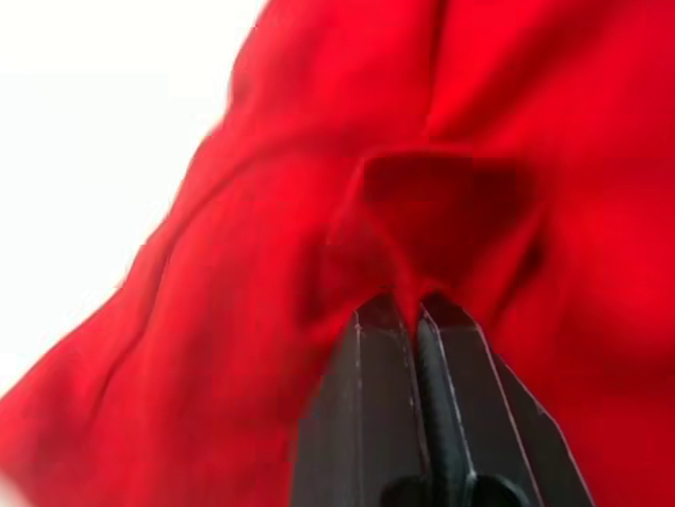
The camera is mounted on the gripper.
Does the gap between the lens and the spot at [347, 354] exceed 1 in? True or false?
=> true
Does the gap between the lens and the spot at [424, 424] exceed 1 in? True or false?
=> true
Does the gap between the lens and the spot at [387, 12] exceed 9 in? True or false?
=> false
